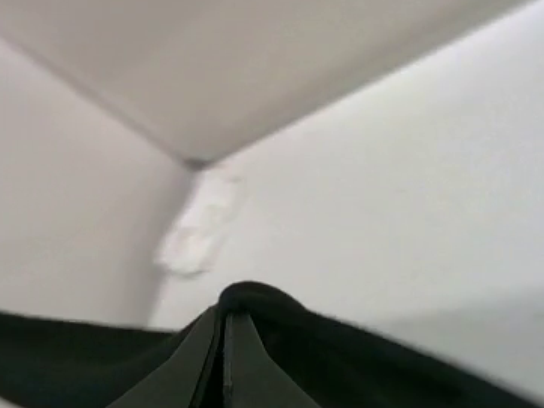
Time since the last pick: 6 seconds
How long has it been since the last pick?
6 seconds
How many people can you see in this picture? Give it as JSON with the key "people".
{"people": 0}
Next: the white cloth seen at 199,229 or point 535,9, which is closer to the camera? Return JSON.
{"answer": "point 535,9"}
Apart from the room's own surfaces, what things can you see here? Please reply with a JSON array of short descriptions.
["dark fabric", "grey gripper jaws", "crumpled-looking white item"]
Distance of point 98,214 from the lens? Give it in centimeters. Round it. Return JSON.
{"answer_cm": 100}
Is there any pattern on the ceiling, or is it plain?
The ceiling looks plain, with no visible pattern.
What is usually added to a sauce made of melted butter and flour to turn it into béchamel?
Milk
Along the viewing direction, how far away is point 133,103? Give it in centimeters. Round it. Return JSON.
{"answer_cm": 98}
